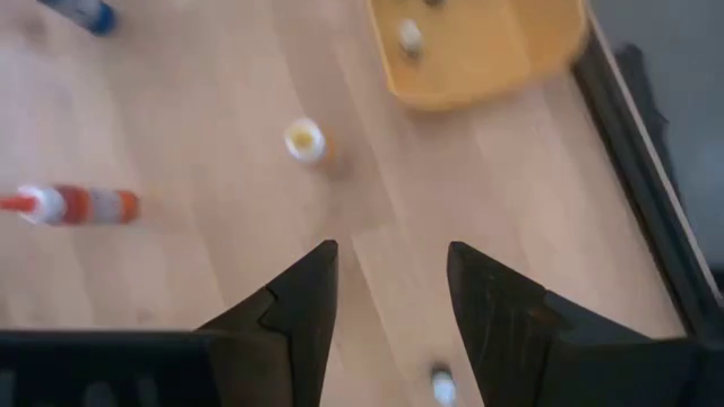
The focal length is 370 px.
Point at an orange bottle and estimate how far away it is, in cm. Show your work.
Pixel: (59, 204)
Opposite edges: (69, 185), (69, 224)
Span in pixels = 224 - 185 = 39 px
Real span ~ 3.2 cm
Depth = focal length * real span / span in pixels = 370 * 3.2 / 39 = 30.4 cm
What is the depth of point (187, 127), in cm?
37.2
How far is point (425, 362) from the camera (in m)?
0.329
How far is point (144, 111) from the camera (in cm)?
37.9
